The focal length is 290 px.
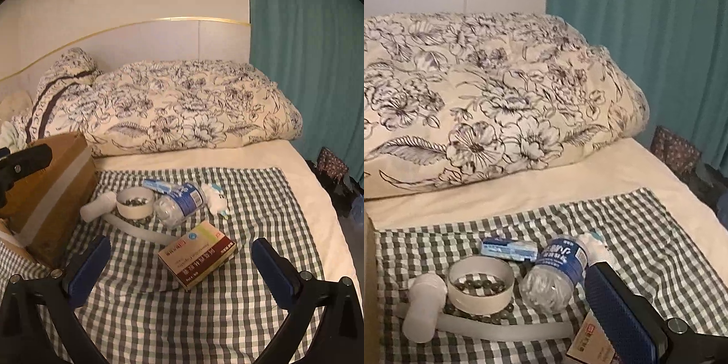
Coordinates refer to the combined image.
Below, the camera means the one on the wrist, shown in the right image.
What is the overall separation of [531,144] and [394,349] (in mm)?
404

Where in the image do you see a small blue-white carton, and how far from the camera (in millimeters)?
[508, 249], 365 millimeters

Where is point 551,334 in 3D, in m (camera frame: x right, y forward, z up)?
(0.016, 0.316, -0.177)

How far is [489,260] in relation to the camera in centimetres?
36.8

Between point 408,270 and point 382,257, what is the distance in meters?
0.05

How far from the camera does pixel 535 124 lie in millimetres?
541

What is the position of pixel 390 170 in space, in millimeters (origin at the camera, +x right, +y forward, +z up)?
(-241, 413, 18)

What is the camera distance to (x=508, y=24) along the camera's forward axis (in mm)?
699

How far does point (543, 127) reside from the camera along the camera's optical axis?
0.55m

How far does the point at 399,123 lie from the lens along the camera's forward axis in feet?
1.37

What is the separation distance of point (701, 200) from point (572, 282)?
5.460 feet

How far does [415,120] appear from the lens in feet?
1.42

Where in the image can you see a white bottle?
(423, 303)

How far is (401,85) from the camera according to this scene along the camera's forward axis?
442 mm

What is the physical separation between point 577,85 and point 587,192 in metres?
0.25

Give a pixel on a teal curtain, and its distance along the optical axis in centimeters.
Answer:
[690, 20], 142.1 centimeters

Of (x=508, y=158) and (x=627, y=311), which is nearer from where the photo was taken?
(x=627, y=311)

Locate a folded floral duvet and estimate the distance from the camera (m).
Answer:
(476,101), 0.507 m

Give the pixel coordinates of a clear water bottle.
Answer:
[554, 273]

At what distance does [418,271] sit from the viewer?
0.35m

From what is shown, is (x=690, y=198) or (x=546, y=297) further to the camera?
(x=690, y=198)

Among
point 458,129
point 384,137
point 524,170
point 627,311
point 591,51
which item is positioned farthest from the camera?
point 591,51
